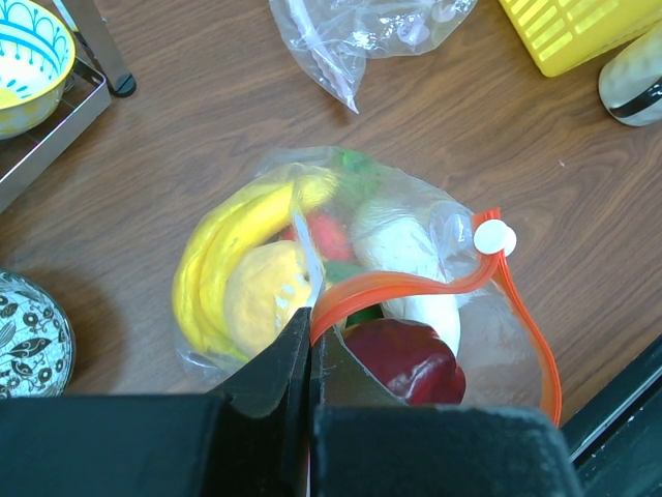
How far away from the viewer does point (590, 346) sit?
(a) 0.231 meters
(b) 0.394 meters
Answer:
b
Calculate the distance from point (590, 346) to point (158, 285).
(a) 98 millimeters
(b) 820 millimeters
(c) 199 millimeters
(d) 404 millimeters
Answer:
d
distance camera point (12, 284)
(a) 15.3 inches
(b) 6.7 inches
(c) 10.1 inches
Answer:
c
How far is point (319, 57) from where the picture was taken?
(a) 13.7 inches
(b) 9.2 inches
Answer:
a
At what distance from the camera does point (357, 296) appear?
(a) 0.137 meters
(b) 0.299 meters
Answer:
a
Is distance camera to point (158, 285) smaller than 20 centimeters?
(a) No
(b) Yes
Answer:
a
